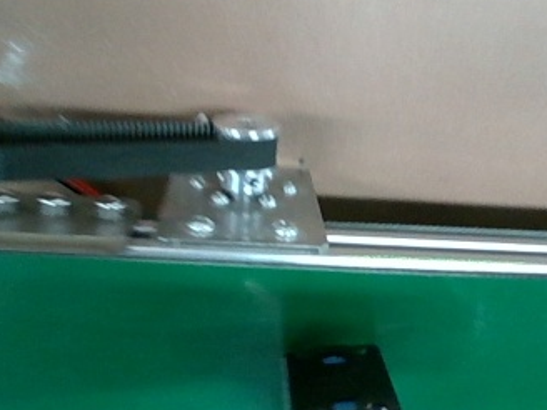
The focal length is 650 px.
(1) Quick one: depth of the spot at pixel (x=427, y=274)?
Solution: around 191mm
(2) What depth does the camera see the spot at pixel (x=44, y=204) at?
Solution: around 187mm
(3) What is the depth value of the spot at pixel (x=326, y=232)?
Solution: around 201mm
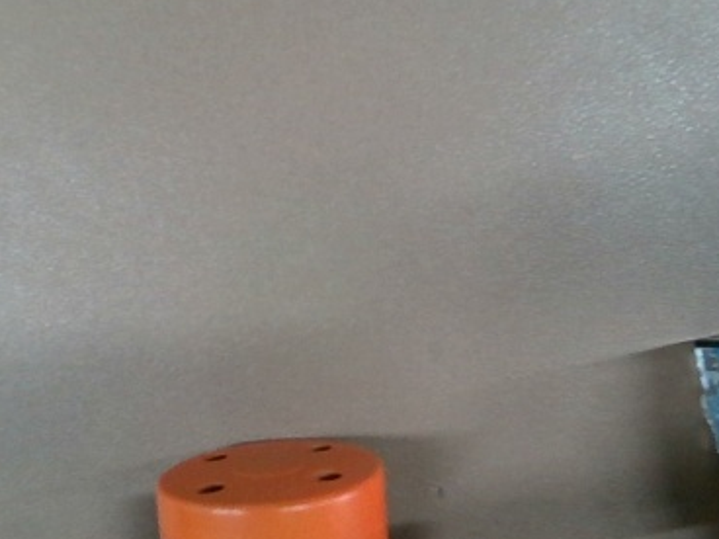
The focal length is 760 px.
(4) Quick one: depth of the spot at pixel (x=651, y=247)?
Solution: around 169mm
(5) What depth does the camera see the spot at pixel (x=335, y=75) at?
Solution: around 168mm
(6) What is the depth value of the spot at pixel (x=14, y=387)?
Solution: around 170mm
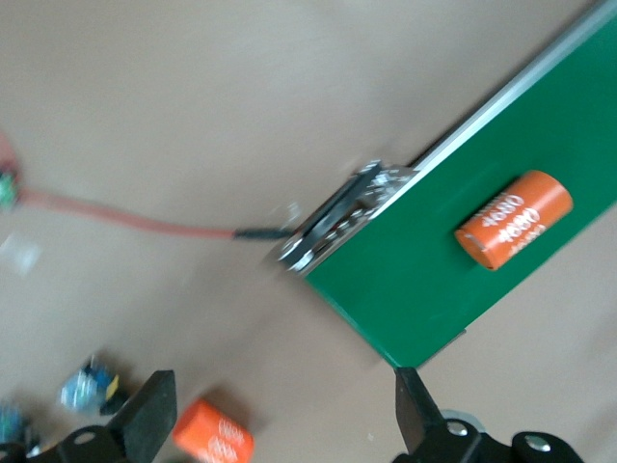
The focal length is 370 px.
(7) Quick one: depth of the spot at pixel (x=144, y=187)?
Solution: around 351mm
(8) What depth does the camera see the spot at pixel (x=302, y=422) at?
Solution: around 454mm
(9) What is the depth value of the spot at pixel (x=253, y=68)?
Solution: around 336mm
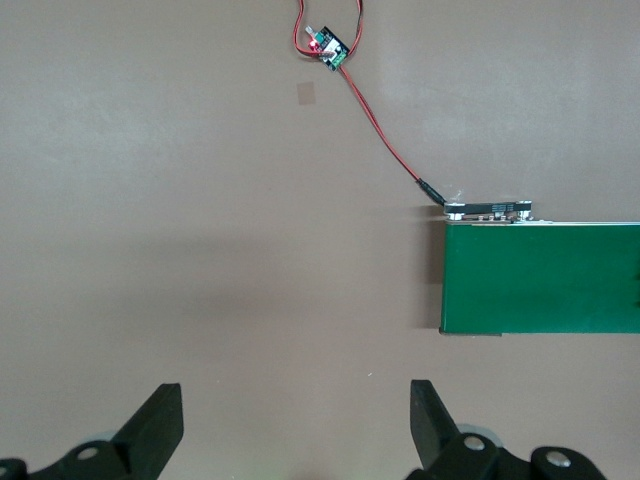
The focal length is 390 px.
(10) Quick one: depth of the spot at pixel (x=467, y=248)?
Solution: around 506mm
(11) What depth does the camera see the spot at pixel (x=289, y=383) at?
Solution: around 632mm
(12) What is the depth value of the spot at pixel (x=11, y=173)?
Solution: around 588mm
